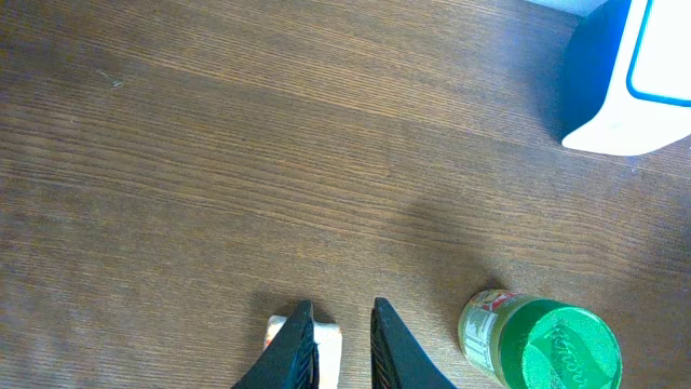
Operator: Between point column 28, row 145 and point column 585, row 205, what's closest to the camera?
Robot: point column 28, row 145
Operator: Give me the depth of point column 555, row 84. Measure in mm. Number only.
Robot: 331
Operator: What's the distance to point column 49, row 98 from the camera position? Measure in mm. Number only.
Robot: 260
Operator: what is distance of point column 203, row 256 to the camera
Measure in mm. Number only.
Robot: 261
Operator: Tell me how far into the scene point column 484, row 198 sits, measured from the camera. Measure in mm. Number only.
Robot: 303
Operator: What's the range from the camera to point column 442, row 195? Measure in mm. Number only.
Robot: 297
